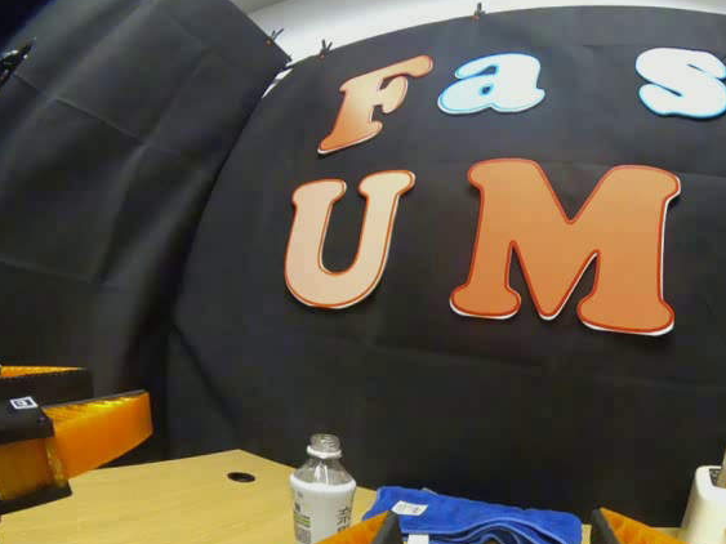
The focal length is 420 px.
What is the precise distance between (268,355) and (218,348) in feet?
0.575

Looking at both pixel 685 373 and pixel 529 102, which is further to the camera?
pixel 529 102

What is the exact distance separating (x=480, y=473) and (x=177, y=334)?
0.833 meters

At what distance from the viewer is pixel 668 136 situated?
497 millimetres

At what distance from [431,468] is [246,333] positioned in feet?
1.661

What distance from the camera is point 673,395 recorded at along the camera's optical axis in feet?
1.357

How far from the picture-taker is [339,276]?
2.502 feet

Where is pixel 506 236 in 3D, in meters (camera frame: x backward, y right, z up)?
(-0.604, 0.216, 0.066)

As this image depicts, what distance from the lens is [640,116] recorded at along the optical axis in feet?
1.757

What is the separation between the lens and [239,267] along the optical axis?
946 mm

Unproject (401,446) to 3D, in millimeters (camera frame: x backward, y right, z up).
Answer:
(-622, 51, -323)

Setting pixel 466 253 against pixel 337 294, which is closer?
pixel 466 253

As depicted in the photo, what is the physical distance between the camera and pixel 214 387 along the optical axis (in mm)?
901

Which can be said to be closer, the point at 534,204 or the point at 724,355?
the point at 724,355

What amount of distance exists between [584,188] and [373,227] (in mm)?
374

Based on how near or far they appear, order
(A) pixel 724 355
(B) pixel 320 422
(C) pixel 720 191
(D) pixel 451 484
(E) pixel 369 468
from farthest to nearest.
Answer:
(B) pixel 320 422 > (E) pixel 369 468 > (D) pixel 451 484 > (C) pixel 720 191 > (A) pixel 724 355

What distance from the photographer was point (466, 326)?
1.989ft

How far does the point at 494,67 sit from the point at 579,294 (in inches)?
23.26

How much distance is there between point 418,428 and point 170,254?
771mm

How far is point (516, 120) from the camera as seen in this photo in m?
0.667

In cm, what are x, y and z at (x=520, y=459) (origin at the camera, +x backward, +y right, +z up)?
(-51.9, 22.2, -31.7)

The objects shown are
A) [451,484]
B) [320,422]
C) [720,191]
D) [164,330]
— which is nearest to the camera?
[720,191]

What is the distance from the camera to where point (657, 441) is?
16.30 inches
